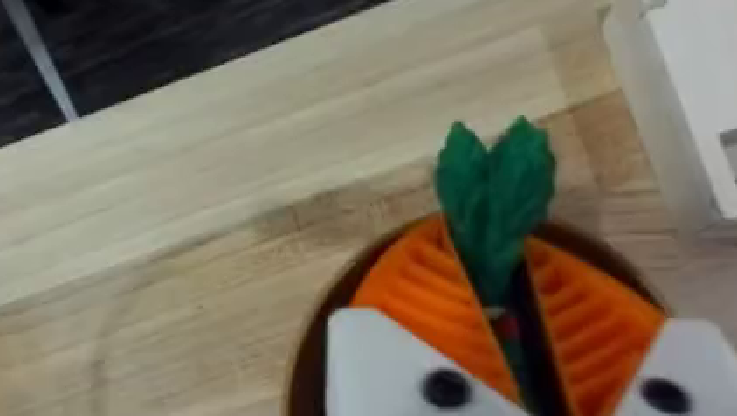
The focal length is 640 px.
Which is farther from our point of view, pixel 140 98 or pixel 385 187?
pixel 140 98

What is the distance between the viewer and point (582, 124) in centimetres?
32.4

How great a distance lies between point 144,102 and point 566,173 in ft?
0.75

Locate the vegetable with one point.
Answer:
[495,193]

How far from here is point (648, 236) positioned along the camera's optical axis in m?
0.31

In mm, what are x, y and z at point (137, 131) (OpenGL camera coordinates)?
(-128, 42, -347)

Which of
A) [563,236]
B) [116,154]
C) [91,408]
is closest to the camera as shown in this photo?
[563,236]

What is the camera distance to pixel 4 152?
0.35 meters

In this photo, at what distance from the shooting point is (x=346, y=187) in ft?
1.08

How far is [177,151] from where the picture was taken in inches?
13.48

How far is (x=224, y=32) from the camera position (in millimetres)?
1328

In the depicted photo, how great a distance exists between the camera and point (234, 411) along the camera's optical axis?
31.5 centimetres

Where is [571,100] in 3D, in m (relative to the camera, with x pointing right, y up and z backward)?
(0.102, 0.054, -0.327)

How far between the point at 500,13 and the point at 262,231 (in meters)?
0.17

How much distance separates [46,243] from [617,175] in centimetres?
30.1

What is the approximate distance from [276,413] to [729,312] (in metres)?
0.22

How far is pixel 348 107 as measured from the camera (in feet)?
1.11

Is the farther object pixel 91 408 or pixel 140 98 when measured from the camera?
pixel 140 98
